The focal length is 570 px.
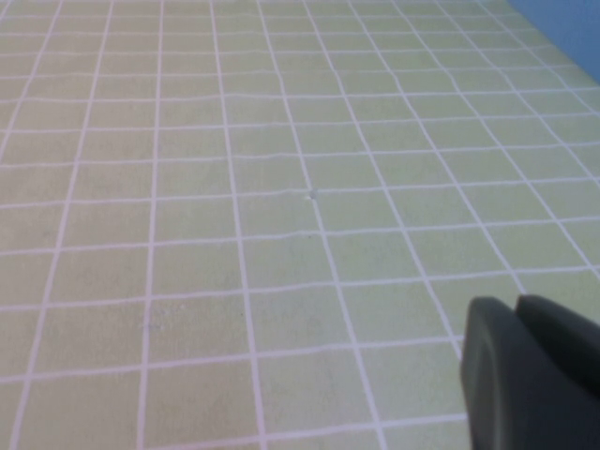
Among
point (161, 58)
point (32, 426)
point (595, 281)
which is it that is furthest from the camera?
point (161, 58)

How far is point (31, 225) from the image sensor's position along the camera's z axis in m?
0.326

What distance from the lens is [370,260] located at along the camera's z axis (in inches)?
13.17

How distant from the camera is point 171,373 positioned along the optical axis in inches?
10.47

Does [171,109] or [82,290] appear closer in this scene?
[82,290]

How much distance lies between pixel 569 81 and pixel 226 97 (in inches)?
13.11

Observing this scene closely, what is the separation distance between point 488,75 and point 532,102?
0.053 metres

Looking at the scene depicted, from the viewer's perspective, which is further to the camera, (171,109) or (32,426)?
(171,109)

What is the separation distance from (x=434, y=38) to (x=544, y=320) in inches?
21.15

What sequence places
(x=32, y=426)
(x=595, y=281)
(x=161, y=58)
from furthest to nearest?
1. (x=161, y=58)
2. (x=595, y=281)
3. (x=32, y=426)

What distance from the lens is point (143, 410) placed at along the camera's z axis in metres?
0.252

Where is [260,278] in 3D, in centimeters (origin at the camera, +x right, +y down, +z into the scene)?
(-2.1, 2.3, 31.4)

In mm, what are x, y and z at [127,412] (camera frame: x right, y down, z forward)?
(-74, 77, 250)

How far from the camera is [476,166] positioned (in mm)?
420

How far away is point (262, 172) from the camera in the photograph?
0.386 meters

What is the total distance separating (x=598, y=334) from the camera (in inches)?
3.84

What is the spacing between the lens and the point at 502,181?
409 millimetres

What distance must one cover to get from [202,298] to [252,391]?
61mm

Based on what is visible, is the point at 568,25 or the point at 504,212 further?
the point at 568,25

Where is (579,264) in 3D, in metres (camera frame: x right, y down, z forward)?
(0.172, 0.017, 0.351)

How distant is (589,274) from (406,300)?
4.75 inches

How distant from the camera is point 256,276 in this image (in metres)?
0.315

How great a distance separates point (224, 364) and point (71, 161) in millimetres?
185
